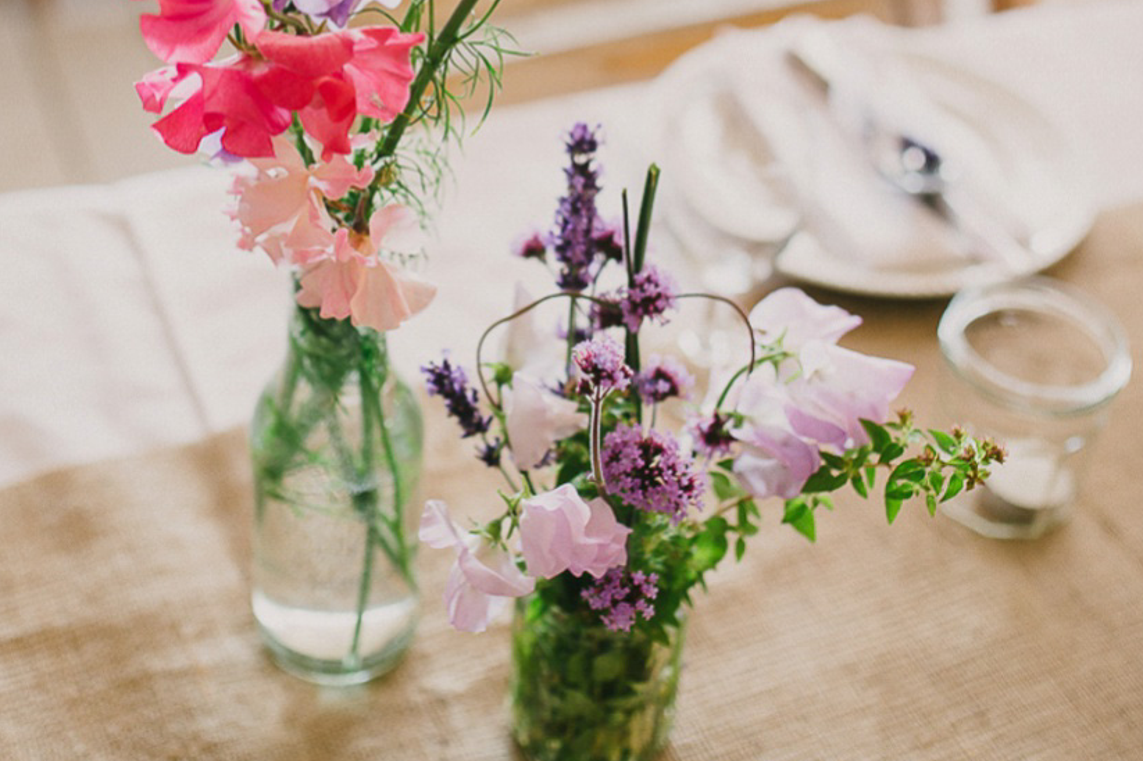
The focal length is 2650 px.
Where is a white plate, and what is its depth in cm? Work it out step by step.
Pixel: (960, 104)
Opposite edges: (660, 147), (1095, 203)
Size in pixels = √((1095 − 660)² + (203 − 147)²) = 439 px
True size ≈ 22.5 cm
Depth = focal length × true size / size in pixels = 2650 × 22.5 / 439 = 135.8 cm
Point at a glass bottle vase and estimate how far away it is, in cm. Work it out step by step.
Pixel: (336, 506)
Opposite edges: (336, 321), (336, 681)
Size in pixels = 681 − 321 = 360 px
True size ≈ 14.9 cm
Depth = focal length × true size / size in pixels = 2650 × 14.9 / 360 = 109.7 cm
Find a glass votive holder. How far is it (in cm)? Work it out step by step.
Pixel: (1029, 396)
Opposite edges: (1017, 538), (1038, 278)
Size in pixels = √((1038 − 1017)² + (538 − 278)²) = 261 px
True size ≈ 11.9 cm
Depth = focal length × true size / size in pixels = 2650 × 11.9 / 261 = 120.8 cm
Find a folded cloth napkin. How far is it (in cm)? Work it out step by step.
Pixel: (824, 146)
Opposite edges: (660, 114), (1043, 189)
Size in pixels = √((1043 − 660)² + (189 − 114)²) = 390 px
True size ≈ 20.0 cm
Depth = focal length × true size / size in pixels = 2650 × 20.0 / 390 = 135.9 cm
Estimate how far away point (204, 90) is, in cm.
90.9
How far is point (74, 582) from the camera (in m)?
1.174
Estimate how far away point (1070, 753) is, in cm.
112.4
